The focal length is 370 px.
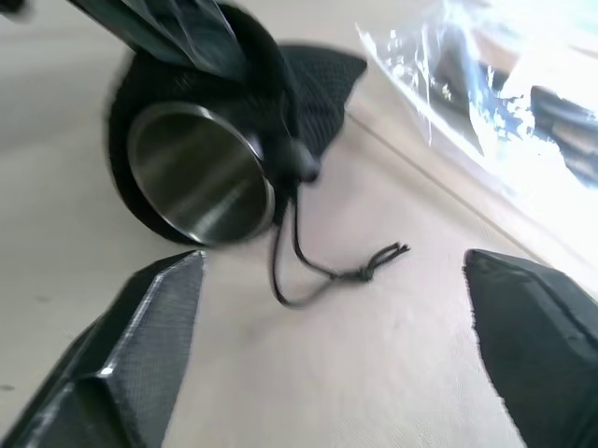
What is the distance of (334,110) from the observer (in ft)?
0.597

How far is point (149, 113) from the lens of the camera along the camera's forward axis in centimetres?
12.3

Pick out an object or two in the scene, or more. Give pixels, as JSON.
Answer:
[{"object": "metal cup", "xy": [202, 187]}]

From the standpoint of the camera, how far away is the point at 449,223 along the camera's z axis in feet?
0.640

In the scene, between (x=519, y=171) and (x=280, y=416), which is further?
(x=519, y=171)

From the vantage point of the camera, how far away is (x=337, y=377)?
133mm

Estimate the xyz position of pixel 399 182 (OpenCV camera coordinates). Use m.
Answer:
(0.059, -0.024, 0.211)

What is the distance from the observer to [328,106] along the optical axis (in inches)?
6.98

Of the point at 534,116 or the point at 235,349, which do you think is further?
the point at 534,116

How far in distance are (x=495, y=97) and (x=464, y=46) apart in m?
0.041

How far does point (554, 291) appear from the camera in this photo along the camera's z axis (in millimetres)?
68

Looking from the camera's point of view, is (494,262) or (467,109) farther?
(467,109)

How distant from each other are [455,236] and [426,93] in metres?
0.114

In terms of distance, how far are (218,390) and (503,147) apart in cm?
20.9

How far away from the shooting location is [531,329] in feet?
0.230

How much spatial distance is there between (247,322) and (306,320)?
2.3 cm

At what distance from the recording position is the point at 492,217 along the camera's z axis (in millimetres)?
203

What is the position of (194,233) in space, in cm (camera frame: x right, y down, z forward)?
(-4.2, 0.4, 15.2)
